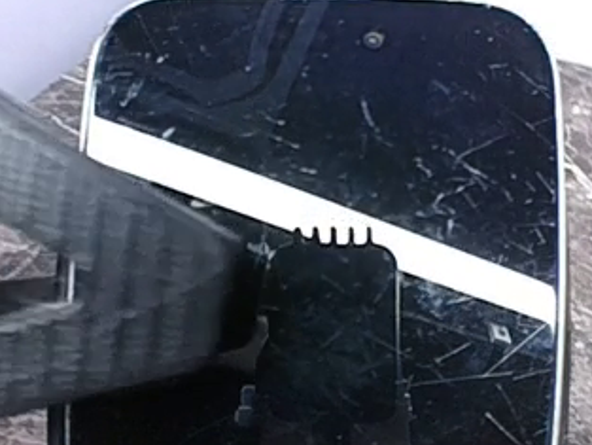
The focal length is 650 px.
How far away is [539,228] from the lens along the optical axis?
87mm

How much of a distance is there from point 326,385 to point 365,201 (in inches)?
0.99

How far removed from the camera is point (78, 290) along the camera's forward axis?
7.1cm

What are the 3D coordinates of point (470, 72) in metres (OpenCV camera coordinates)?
(0.025, -0.022, 0.090)

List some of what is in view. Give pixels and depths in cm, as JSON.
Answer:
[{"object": "phone", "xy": [437, 199], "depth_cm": 8.8}]

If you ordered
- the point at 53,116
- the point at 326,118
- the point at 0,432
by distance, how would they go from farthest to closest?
the point at 53,116 → the point at 0,432 → the point at 326,118

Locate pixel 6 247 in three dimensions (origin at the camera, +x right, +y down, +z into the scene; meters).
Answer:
(-0.210, 0.017, 0.440)

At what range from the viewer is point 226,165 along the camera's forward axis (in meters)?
0.090

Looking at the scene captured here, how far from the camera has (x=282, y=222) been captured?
3.45 inches

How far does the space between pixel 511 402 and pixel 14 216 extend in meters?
0.068

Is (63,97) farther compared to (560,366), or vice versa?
(63,97)

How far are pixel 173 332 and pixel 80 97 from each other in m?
0.574

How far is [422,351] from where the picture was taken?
8.5 cm

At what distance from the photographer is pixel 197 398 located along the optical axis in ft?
0.273

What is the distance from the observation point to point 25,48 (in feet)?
2.098

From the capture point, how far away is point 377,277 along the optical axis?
0.086m

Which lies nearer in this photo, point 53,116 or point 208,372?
point 208,372
